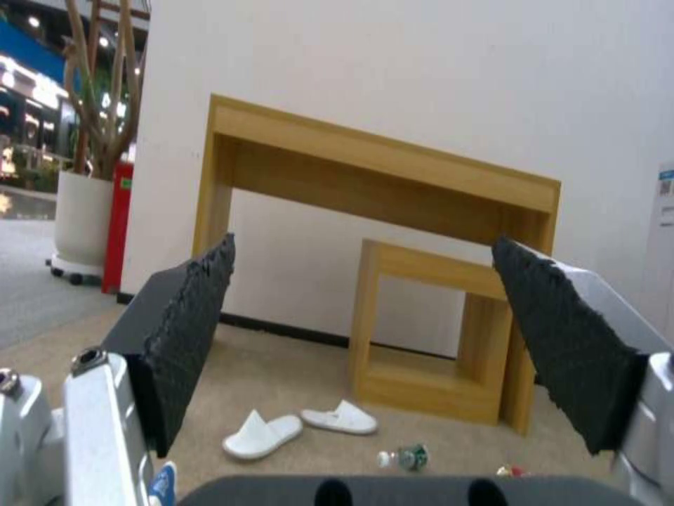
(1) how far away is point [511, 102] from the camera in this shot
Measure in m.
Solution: approximately 1.93 m
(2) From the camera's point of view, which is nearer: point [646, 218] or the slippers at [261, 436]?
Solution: the slippers at [261, 436]
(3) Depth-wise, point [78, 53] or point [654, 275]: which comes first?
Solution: point [654, 275]
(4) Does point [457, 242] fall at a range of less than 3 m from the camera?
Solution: yes
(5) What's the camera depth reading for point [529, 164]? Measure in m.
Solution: approximately 1.95 m
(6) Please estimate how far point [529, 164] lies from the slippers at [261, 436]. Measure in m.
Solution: approximately 1.84 m
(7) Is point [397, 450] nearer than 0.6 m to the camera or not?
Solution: no
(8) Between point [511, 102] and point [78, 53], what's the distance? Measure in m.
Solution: approximately 2.50 m
